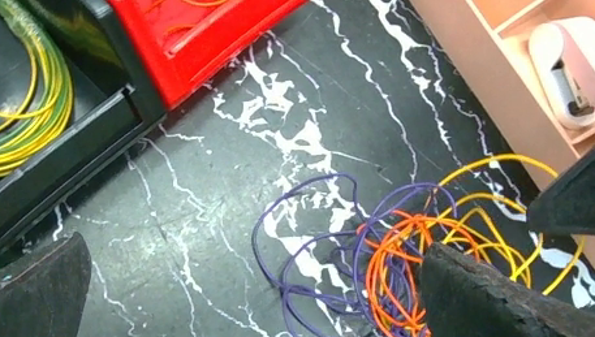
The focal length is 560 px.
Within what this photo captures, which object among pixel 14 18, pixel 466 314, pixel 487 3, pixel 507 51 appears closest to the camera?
pixel 466 314

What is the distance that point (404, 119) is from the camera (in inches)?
14.23

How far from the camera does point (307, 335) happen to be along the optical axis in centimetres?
30.7

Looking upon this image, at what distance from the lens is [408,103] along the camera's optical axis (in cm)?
36.6

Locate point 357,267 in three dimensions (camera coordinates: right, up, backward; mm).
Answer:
(34, -57, -325)

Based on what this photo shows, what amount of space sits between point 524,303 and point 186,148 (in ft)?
0.799

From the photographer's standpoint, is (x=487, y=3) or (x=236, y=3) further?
(x=487, y=3)

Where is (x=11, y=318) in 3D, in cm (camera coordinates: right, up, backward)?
(-5.4, -2.8, -10.1)

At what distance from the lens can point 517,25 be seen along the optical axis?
352mm

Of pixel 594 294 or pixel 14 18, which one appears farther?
pixel 594 294

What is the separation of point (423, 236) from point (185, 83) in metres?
0.163

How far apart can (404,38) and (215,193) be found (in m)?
0.166

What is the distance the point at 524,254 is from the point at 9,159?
0.300m

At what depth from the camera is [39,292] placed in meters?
0.115

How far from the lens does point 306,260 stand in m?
0.319

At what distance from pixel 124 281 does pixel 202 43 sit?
0.132 meters

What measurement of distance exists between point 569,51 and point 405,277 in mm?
164

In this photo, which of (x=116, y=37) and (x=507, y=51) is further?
(x=507, y=51)

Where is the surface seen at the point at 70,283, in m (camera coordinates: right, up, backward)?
(-0.056, -0.028, -0.135)

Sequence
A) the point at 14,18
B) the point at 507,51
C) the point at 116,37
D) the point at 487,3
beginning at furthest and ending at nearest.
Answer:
the point at 487,3 → the point at 507,51 → the point at 14,18 → the point at 116,37

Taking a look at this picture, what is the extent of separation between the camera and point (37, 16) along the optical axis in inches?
11.96

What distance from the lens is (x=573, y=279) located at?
0.360 metres

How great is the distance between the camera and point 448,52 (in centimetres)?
38.2
